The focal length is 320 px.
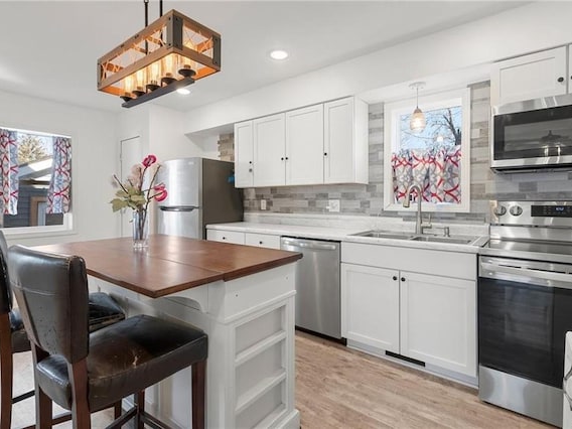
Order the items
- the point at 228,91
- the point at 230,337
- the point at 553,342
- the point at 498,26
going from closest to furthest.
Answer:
the point at 230,337 < the point at 553,342 < the point at 498,26 < the point at 228,91

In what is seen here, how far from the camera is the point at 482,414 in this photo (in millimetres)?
1813

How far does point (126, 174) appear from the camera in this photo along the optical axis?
4.56m

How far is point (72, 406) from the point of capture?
1.03 metres

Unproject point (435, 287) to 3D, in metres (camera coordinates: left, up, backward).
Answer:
(-1.00, -0.49, -2.14)

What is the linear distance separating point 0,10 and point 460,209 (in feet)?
11.8

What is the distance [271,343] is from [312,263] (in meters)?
1.26

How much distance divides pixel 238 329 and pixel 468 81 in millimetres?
2517

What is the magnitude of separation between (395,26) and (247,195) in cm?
252

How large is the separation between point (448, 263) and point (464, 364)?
644 millimetres

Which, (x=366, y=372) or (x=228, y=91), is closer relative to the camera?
(x=366, y=372)

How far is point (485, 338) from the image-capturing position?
1892mm

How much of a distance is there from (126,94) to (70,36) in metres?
1.11

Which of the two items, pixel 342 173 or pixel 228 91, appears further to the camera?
pixel 228 91

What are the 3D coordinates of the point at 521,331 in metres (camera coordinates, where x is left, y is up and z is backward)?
(-1.30, -0.65, -1.78)

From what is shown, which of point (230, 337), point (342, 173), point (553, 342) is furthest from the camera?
point (342, 173)

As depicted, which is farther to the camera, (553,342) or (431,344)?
(431,344)

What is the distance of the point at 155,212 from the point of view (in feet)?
13.9

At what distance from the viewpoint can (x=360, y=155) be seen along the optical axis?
294 centimetres

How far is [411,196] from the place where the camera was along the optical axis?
9.47 feet

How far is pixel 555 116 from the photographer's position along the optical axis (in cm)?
189

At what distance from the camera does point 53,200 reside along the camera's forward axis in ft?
13.7

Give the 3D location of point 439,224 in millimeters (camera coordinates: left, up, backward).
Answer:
(-1294, -81, -2704)
